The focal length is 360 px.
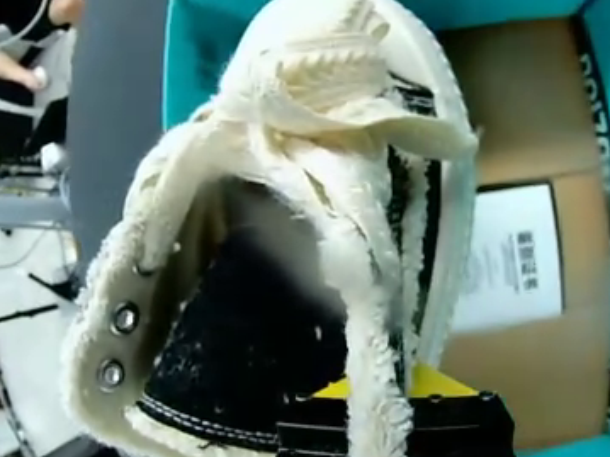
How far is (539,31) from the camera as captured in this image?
219 mm

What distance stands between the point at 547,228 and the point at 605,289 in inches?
2.94

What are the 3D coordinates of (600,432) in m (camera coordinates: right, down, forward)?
(0.253, 0.193, 0.204)

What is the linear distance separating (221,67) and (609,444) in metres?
0.43

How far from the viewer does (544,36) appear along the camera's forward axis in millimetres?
217

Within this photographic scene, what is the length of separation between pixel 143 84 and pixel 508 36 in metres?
0.39

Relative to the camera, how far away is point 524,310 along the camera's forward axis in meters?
0.24

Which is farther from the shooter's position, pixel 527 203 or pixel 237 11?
pixel 527 203

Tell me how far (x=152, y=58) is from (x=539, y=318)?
49.0 cm

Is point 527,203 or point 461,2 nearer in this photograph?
point 461,2

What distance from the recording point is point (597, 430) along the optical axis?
206mm

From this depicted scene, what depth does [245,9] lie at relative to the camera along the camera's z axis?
7.99 inches

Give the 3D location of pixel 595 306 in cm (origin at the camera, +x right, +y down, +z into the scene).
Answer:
(22.7, 6.5, 21.3)

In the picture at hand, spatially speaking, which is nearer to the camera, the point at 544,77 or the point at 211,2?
the point at 211,2

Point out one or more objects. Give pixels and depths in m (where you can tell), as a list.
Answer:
- black canvas low-top shoe (279, 257)
- white label (508, 264): 0.245 m

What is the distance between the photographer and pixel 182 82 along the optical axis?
0.588 ft

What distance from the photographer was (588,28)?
0.18m

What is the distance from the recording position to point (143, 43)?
15.18 inches
